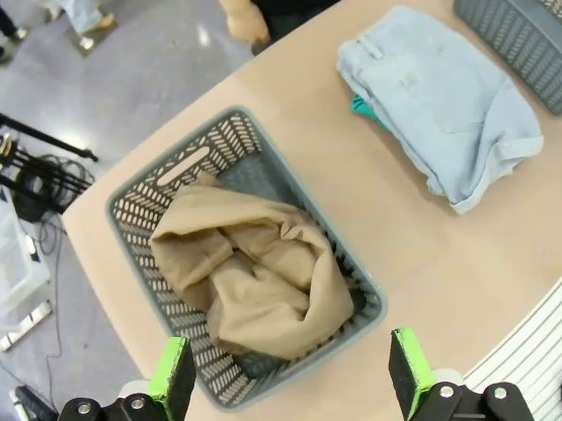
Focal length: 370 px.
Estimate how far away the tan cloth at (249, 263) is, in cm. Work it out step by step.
True span ≈ 25.7 cm
Edges: (189, 185), (312, 346)
Span in the image = √((312 - 189)² + (346 - 185)²) = 203 px
Distance from the camera = focal length × true span / span in the image = 370 × 25.7 / 203 = 46.8 cm
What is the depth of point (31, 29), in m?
1.986
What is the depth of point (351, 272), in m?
0.460
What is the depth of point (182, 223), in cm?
42.2
